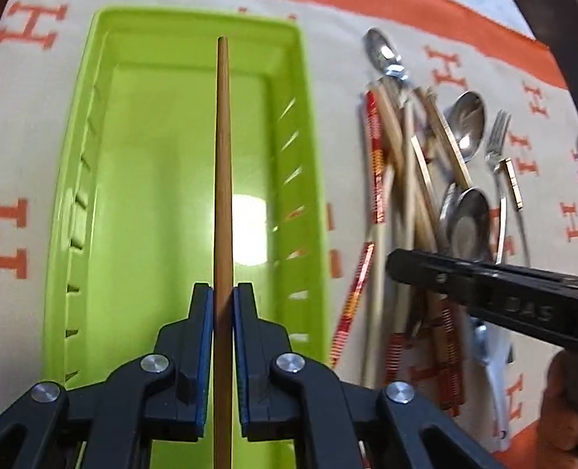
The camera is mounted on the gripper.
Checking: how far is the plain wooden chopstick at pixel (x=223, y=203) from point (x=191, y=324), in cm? Close to 5 centimeters.
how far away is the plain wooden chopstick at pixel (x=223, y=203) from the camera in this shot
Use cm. Somewhere near 13 centimeters.
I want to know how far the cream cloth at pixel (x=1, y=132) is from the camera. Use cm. Depth: 15 centimeters.
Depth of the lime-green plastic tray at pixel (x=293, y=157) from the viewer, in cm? About 19 centimeters.
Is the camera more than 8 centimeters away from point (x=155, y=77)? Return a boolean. true
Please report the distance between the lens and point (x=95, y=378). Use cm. Maybe 15 centimeters.
